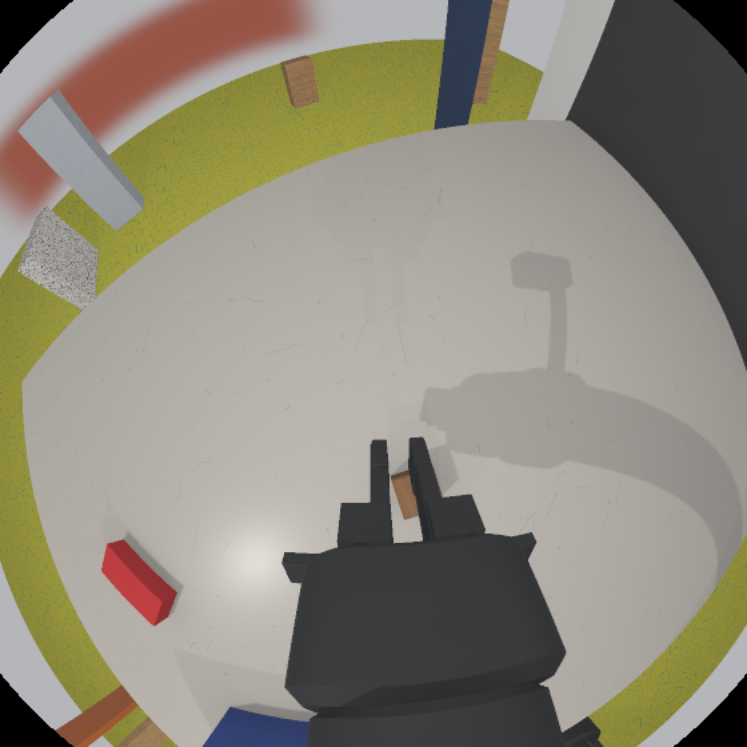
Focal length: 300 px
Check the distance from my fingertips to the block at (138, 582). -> Around 27.7 cm, I'd say.
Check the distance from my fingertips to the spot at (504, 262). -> Around 21.1 cm, I'd say.
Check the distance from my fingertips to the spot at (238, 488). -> Around 14.5 cm, I'd say.
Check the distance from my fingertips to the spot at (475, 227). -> Around 23.5 cm, I'd say.
